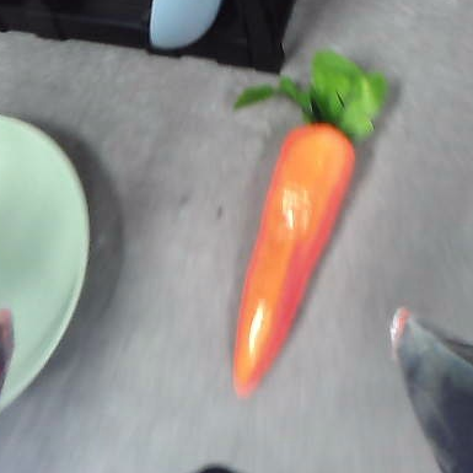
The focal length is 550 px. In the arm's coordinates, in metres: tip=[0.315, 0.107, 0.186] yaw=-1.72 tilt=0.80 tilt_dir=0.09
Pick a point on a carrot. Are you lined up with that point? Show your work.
Carrot: at (313, 170)
Where the gripper would land if it went straight down: (283, 394)
Offset right in the picture ≈ 0.026 m
Offset up in the picture ≈ 0.105 m
Picture right, in the arm's axes = (cos(yaw), sin(yaw)) = (cos(-1.72), sin(-1.72)) = (-0.149, -0.989)
Picture up, in the arm's axes = (-sin(yaw), cos(yaw)) = (0.989, -0.149)
Move = offset right × picture right + offset up × picture up = 0.026 × (-0.149, -0.989) + 0.105 × (0.989, -0.149) = (0.100, -0.041) m
Target = tip + move = (0.315, 0.107) + (0.100, -0.041) = (0.415, 0.066) m
Length of the move = √(0.100² + (-0.041)²) = 0.108 m
Lined up (within 0.02 m)? 0.108 ≥ 0.02, so no
